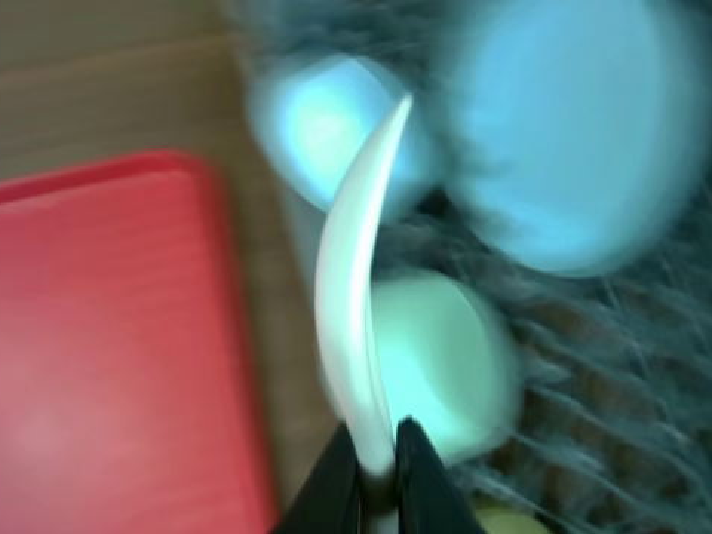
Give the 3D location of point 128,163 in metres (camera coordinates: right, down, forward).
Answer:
(-0.195, -0.088, 0.419)

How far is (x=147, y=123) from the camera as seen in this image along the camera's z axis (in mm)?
443

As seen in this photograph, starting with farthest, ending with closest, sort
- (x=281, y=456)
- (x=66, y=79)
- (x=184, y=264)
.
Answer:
(x=66, y=79) > (x=184, y=264) > (x=281, y=456)

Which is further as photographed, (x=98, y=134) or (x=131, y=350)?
(x=98, y=134)

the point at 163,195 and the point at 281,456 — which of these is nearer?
the point at 281,456

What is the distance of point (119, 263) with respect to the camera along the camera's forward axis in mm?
403

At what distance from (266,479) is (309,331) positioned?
11.2 cm

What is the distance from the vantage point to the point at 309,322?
1.264 ft

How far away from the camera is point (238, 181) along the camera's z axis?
423 millimetres

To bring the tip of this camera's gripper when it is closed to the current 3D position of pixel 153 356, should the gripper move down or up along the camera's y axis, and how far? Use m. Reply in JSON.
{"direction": "down", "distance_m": 0.035}

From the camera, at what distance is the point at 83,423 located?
368mm

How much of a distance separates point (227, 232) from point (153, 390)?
0.137m

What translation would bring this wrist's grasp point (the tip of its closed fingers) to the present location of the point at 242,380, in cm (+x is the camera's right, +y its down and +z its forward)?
(-9.0, 5.2, 27.6)

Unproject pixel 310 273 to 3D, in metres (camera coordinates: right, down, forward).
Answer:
(-0.036, 0.005, 0.396)

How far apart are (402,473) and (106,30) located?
534 mm

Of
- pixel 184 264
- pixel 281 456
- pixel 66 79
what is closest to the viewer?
pixel 281 456

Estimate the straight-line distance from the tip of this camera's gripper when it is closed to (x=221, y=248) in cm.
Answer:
33.1

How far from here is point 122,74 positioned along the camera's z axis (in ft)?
1.503

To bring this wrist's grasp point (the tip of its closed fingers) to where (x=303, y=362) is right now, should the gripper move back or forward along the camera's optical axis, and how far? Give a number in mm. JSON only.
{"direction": "forward", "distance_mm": 281}

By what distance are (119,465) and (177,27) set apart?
39.1 centimetres

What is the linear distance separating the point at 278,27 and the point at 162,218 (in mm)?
182

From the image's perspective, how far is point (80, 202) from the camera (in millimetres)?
420

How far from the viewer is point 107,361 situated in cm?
38.1

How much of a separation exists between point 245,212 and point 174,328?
110 millimetres

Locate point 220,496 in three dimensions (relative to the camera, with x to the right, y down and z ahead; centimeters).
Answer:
(-9.7, 16.4, 34.8)

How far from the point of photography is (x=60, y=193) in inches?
16.67

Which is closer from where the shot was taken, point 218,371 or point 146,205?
point 218,371
